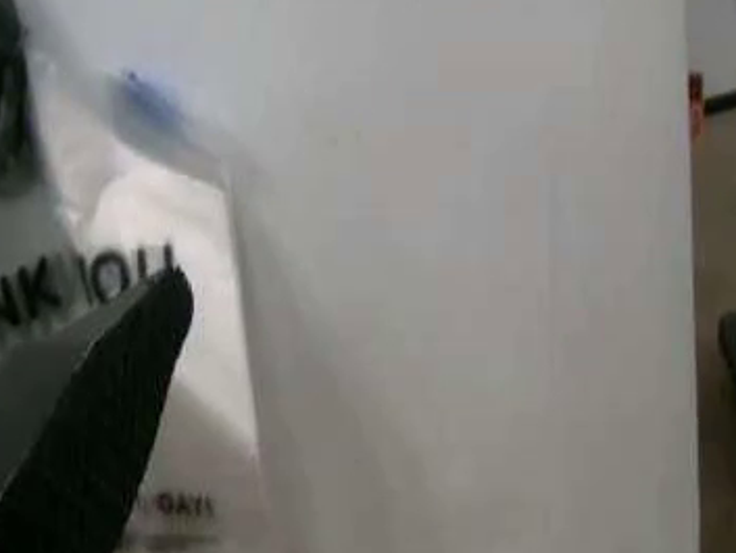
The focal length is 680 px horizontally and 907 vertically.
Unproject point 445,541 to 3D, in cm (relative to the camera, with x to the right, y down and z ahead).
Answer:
(6.7, 17.2, 58.2)

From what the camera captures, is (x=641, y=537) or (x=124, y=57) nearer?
(x=124, y=57)

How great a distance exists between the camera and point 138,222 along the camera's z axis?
18.53 inches

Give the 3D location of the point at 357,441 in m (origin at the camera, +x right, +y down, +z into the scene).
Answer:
(-0.008, 0.101, 0.555)

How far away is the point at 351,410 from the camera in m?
0.549

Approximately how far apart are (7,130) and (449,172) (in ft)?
1.007

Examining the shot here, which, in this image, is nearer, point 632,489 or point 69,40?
point 69,40

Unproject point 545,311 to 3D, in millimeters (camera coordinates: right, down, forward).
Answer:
(145, 22, 550)

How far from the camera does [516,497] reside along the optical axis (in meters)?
0.580

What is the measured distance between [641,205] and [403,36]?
8.65 inches

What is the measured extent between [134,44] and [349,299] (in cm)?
20.7

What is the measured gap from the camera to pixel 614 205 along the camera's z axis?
1.767 feet

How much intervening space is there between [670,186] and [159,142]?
0.399 m

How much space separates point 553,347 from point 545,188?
3.97 inches

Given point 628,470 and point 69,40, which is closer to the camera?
point 69,40

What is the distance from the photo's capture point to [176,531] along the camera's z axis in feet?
1.665

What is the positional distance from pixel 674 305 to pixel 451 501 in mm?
227

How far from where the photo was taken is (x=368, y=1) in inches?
19.29

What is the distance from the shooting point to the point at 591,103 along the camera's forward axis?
0.520m

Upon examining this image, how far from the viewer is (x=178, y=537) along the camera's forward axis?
20.02 inches

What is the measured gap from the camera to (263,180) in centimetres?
50.7
